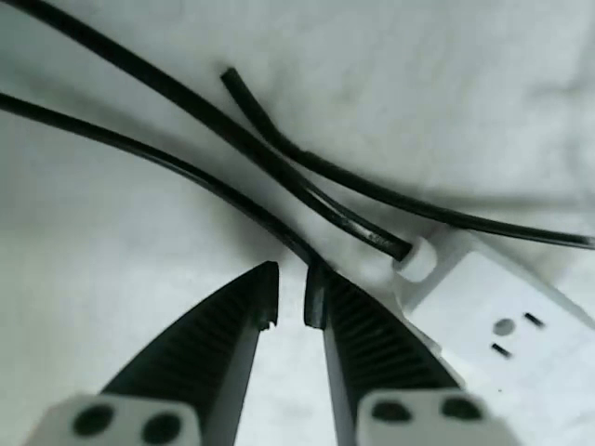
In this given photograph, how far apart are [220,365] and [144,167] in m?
0.052

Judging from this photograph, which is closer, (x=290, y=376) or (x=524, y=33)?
(x=524, y=33)

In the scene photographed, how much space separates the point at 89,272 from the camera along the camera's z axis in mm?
117

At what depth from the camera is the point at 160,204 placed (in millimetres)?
110

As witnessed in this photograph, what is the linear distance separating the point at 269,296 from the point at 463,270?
0.050 m

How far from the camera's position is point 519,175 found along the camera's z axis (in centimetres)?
11.2

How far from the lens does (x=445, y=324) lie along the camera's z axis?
108 millimetres

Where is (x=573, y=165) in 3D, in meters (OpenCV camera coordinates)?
(0.071, -0.015, 0.112)

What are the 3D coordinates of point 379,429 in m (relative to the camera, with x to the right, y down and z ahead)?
(0.012, 0.035, 0.071)

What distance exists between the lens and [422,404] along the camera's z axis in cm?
7.7

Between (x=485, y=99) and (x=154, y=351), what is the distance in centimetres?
9.7

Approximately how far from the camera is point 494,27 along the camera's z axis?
0.318 feet

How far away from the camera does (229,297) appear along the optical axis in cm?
10.8

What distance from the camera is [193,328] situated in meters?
0.099

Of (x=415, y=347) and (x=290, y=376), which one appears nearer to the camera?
(x=415, y=347)

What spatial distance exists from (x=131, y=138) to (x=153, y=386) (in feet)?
0.186
